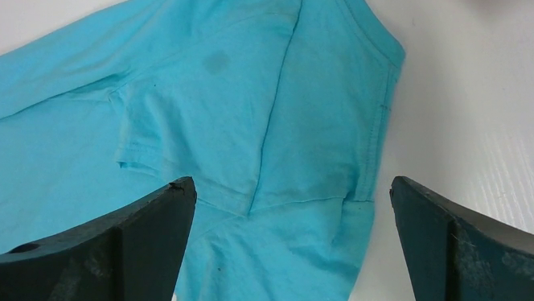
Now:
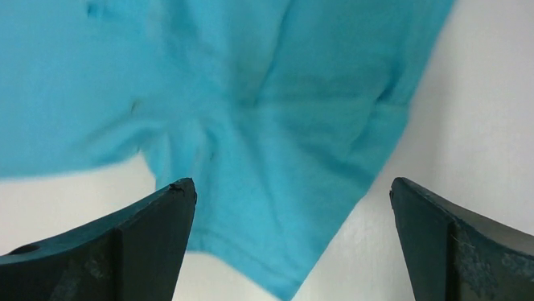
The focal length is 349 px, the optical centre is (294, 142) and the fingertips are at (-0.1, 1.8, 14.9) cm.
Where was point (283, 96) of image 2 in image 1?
[270, 209]
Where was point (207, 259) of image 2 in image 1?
out of view
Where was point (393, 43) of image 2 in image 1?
[348, 153]
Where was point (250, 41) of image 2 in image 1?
[239, 170]
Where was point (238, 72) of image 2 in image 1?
[233, 196]
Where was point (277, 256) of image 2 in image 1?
out of view
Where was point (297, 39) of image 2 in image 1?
[274, 162]
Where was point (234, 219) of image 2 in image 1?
out of view
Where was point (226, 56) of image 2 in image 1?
[222, 184]
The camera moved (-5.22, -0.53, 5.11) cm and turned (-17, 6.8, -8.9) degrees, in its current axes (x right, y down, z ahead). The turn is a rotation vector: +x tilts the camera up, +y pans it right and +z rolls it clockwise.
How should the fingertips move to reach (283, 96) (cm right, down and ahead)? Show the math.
Same point in image 1: (270, 209)
Lens distortion: small
Without the rotation = (270, 209) rotated by (17, -6.8, 8.9) degrees = (226, 97)
Shift in x = 226 - 283 = -57 px
Pixels from centre = 226 - 294 = -68 px
Depth = (focal length · move right - pixels from centre · move ahead) / shift = (349 · (-5.22) - (-68) · 5.11) / (-57) = (-1821.78 - (-347.48)) / (-57) = -1474.3 / (-57) = 25.9 cm
Right of the camera = (x - centre x) · depth / focal length = (283 - 294) · 25.9 / 349 = -0.8 cm
Down from the camera = (y - centre y) · depth / focal length = (96 - 142) · 25.9 / 349 = -3.4 cm
From the fingertips = (right, down, depth) - fingertips = (-0.8, -3.4, 25.9) - (-0.1, 1.8, 14.9) = (-0.7, -5.2, 11.0) cm
Between the fingers? no
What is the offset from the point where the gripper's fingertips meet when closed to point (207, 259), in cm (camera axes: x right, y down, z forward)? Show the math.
Same point in image 1: out of view, so can't triangulate
Estimated depth ≈ 29.4 cm
Right of the camera = (x - centre x) · depth / focal length = (207 - 294) · 29.4 / 349 = -7.3 cm
Down from the camera = (y - centre y) · depth / focal length = (259 - 142) · 29.4 / 349 = 9.9 cm
From the fingertips = (right, down, depth) - fingertips = (-7.3, 9.9, 29.4) - (-0.1, 1.8, 14.9) = (-7.2, 8.1, 14.5) cm
Between the fingers? no
